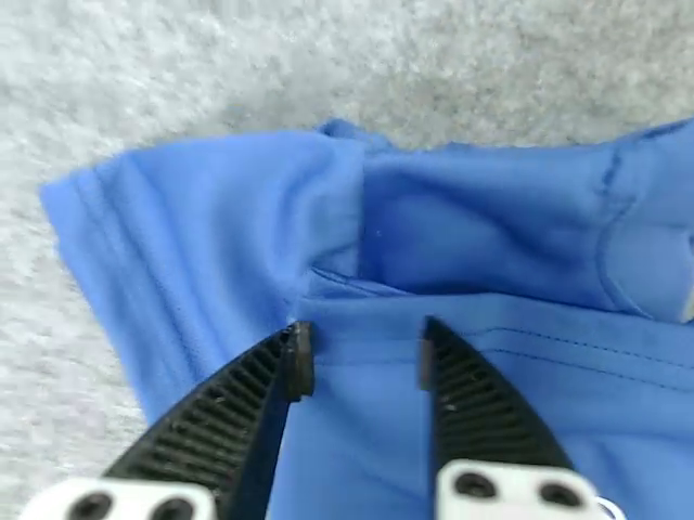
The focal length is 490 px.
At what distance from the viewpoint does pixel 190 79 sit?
0.430ft

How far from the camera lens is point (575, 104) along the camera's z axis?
0.141 metres

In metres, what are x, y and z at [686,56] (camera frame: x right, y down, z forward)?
(0.099, -0.056, 0.139)

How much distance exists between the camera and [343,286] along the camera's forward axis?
0.448 ft

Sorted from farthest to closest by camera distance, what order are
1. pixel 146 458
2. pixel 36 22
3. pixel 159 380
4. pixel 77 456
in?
pixel 77 456, pixel 159 380, pixel 36 22, pixel 146 458

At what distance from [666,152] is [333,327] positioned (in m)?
0.096

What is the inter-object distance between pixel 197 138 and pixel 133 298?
0.048m

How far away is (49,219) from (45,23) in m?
0.051

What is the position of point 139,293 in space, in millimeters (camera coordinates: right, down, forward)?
(-55, 10, 138)

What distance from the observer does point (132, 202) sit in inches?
5.16

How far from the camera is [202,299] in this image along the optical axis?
0.450ft

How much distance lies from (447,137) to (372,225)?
3.5cm

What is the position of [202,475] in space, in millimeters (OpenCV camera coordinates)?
(-22, 36, 81)

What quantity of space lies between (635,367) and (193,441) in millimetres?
122

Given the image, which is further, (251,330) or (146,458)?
(251,330)

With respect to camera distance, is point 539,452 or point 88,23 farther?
point 88,23

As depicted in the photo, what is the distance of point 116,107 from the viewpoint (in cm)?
13.2

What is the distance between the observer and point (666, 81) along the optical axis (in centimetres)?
14.1

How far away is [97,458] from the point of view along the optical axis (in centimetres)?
16.8

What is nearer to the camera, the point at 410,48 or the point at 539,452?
the point at 539,452

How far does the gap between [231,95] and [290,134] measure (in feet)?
0.074

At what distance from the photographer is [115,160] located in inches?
5.26

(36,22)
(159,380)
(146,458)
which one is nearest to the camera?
(146,458)
